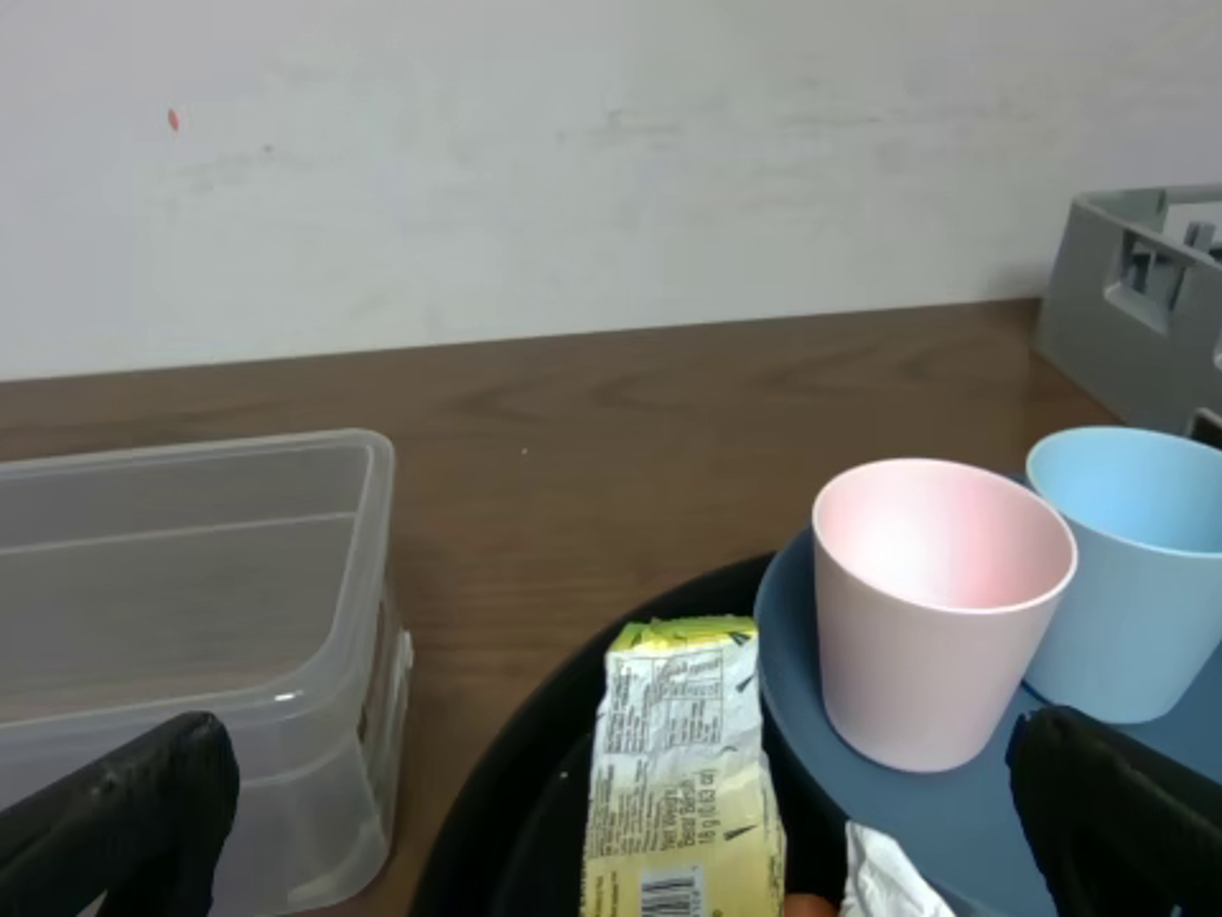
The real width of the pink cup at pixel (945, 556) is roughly 2.5 inches.
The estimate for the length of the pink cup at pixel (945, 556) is 3.9 inches.
